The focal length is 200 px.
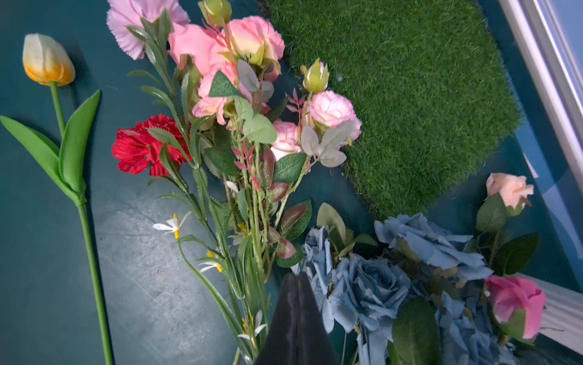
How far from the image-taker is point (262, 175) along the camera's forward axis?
201 millimetres

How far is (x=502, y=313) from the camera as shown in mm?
219

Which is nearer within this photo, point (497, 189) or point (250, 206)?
point (250, 206)

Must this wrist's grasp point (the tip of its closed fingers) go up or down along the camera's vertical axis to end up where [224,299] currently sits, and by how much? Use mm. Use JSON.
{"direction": "down", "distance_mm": 82}

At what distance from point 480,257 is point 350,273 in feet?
0.407

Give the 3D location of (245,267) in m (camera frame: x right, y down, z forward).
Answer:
(-0.045, 0.087, 0.205)

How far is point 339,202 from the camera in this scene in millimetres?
269

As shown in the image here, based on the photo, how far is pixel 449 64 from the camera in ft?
0.998

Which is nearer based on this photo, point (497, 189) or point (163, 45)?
point (163, 45)

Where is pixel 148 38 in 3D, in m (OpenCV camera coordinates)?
(-0.129, -0.114, 0.183)

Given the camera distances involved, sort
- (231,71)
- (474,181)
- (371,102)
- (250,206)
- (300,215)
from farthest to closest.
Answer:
(474,181) > (371,102) > (300,215) > (250,206) > (231,71)

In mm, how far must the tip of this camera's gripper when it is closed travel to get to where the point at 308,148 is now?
136

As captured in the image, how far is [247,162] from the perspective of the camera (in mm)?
196

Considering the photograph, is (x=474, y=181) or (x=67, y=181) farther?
(x=474, y=181)

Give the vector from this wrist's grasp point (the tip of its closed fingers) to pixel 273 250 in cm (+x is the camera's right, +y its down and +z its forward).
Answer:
(-1.9, 2.5, 12.3)

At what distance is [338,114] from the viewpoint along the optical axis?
207 millimetres

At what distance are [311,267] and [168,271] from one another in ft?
0.522

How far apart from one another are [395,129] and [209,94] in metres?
0.241

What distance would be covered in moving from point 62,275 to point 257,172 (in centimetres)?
22.5

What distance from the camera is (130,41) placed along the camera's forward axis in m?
0.194

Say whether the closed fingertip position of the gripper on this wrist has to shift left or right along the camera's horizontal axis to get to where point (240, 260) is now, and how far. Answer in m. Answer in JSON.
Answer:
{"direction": "left", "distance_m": 0.052}

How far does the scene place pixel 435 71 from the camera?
0.299m

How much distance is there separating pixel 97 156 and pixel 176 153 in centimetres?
10.7

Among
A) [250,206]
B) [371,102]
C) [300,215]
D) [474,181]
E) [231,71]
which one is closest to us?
[231,71]

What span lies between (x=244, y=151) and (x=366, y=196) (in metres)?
0.170

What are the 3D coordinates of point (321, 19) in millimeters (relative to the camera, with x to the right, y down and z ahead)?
(41, -193, 274)

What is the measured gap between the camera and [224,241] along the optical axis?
8.13 inches
